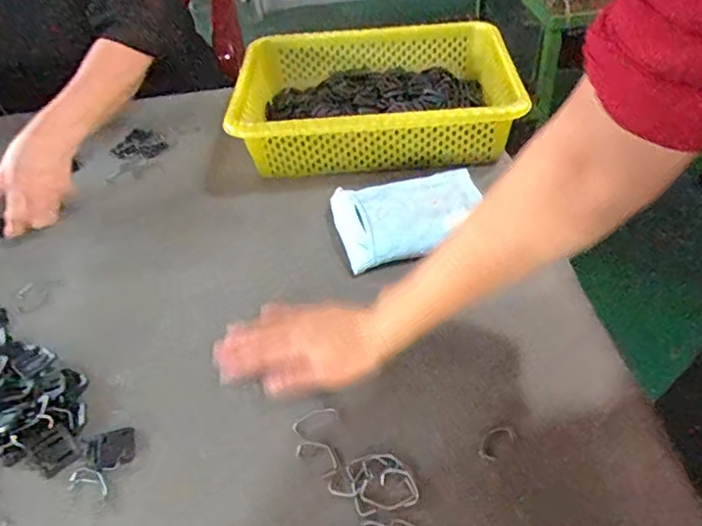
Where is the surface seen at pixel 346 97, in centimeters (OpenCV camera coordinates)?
(-0.6, -23.4, 77.7)

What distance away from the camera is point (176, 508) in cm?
41.4

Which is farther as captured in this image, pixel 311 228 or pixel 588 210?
pixel 311 228

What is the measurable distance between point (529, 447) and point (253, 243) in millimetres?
347

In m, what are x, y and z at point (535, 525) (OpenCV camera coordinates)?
(0.129, 0.183, 0.379)

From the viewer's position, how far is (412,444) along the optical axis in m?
0.431

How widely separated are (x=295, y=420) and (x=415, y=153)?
357mm

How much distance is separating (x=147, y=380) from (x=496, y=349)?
309 mm

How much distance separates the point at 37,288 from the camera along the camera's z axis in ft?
1.912

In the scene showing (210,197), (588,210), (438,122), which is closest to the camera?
(588,210)

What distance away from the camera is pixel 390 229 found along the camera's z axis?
0.579 metres

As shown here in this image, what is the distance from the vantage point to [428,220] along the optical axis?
574 mm

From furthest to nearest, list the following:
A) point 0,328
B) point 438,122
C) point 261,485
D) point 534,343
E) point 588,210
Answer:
1. point 438,122
2. point 0,328
3. point 534,343
4. point 261,485
5. point 588,210

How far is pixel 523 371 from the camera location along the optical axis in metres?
0.474

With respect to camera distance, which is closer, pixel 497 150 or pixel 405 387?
pixel 405 387

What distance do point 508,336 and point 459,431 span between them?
0.360 feet

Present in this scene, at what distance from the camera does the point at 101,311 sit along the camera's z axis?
55.2 centimetres

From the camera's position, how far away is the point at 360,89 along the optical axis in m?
0.783

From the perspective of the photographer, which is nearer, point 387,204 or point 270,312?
point 270,312

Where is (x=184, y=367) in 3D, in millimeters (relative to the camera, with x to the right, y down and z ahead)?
(-148, 93, 503)

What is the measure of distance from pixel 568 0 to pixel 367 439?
126.0 centimetres

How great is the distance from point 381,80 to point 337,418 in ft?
1.699

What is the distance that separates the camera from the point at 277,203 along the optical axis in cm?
65.4
